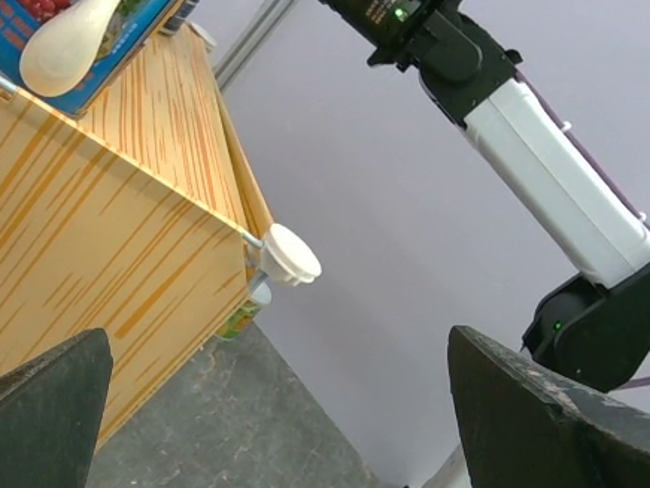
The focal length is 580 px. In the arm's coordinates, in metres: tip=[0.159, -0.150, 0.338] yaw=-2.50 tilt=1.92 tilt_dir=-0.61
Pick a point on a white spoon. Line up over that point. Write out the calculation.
White spoon: pixel (58, 54)
Going straight down, the gripper lands: below the image
Offset right in the image ≈ -0.106 m
Offset up in the image ≈ 0.117 m
Image right, in the arm's axes = (cos(yaw), sin(yaw)) = (cos(-2.50), sin(-2.50)) = (-0.801, -0.598)
Image up, in the arm's axes = (-sin(yaw), cos(yaw)) = (0.598, -0.801)
Move = offset right * image right + offset up * image up = -0.106 * (-0.801, -0.598) + 0.117 * (0.598, -0.801) = (0.155, -0.030) m
Goal = tip + move = (0.159, -0.150) + (0.155, -0.030) = (0.314, -0.180) m
Length of the move = sqrt(0.155^2 + (-0.030)^2) = 0.158 m
Lined up to begin with (within 0.02 m)? 0.158 >= 0.02, so no
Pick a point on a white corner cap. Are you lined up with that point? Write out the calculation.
White corner cap: pixel (286, 260)
Going straight down, the gripper lands: below the image
Offset right in the image ≈ 0.026 m
Offset up in the image ≈ 0.134 m
Image right, in the arm's axes = (cos(yaw), sin(yaw)) = (cos(-2.50), sin(-2.50)) = (-0.801, -0.598)
Image up, in the arm's axes = (-sin(yaw), cos(yaw)) = (0.598, -0.801)
Move = offset right * image right + offset up * image up = 0.026 * (-0.801, -0.598) + 0.134 * (0.598, -0.801) = (0.059, -0.123) m
Goal = tip + move = (0.159, -0.150) + (0.059, -0.123) = (0.218, -0.273) m
Length of the move = sqrt(0.059^2 + (-0.123)^2) = 0.136 m
Lined up (within 0.02 m)? 0.136 >= 0.02, so no
